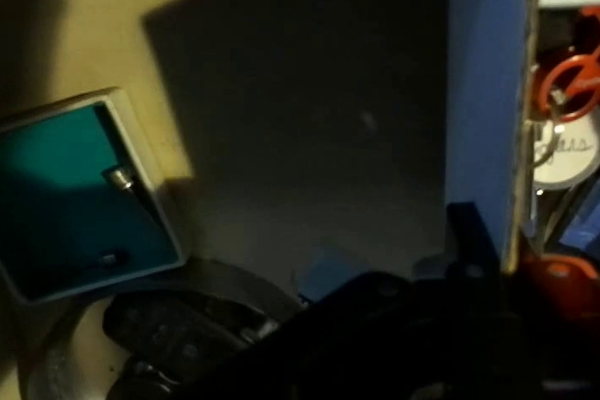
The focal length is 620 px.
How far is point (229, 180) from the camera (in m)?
0.25
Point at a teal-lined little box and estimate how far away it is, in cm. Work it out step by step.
Location: (54, 200)
Opposite edges: (24, 115), (89, 290)
Size in the image = sqrt((89 - 24)**2 + (290 - 115)**2) = 187 px
True size ~ 7.2 cm
Distance = focal length * true size / size in the image = 620 * 7.2 / 187 = 23.9 cm
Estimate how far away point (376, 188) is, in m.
0.25
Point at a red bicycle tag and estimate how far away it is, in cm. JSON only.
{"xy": [596, 72], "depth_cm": 19.8}
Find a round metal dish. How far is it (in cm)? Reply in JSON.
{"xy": [70, 377], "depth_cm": 27.2}
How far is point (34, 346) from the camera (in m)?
0.27
